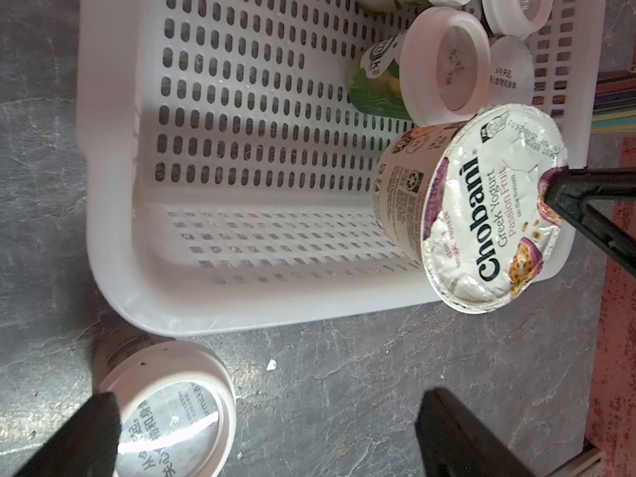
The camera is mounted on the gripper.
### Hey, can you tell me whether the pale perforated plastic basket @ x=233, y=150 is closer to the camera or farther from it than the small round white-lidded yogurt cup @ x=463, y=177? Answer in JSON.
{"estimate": "farther"}

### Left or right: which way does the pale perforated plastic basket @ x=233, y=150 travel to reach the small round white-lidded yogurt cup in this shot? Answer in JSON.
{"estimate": "right"}

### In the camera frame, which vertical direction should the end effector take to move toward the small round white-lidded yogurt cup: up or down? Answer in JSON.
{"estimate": "up"}

